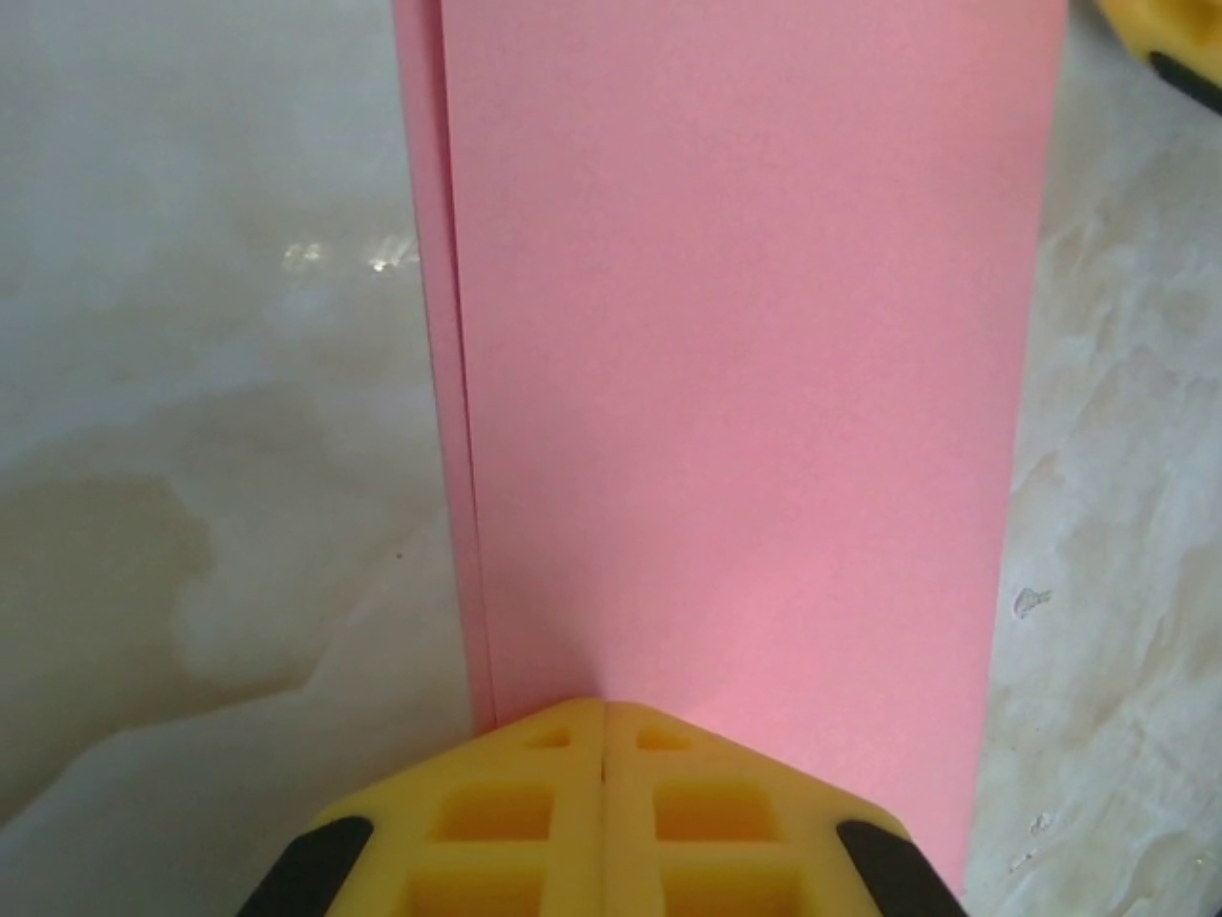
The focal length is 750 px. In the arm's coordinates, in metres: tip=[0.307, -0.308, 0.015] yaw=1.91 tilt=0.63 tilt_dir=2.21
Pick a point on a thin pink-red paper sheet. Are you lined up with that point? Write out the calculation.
Thin pink-red paper sheet: pixel (728, 230)
Going straight down, the gripper lands at: (601, 735)
Offset right in the image: about 0.016 m
Offset up in the image: about 0.061 m
Image right, in the arm's axes = (cos(yaw), sin(yaw)) = (cos(1.91), sin(1.91)) = (-0.333, 0.943)
Image up, in the arm's axes = (-sin(yaw), cos(yaw)) = (-0.943, -0.333)
Move = offset right * image right + offset up * image up = 0.016 * (-0.333, 0.943) + 0.061 * (-0.943, -0.333) = (-0.063, -0.005) m
New position = tip + move = (0.307, -0.308) + (-0.063, -0.005) = (0.244, -0.313) m
Length of the move = sqrt((-0.063)^2 + (-0.005)^2) = 0.063 m
Lined up (within 0.02 m)? 0.063 >= 0.02, so no
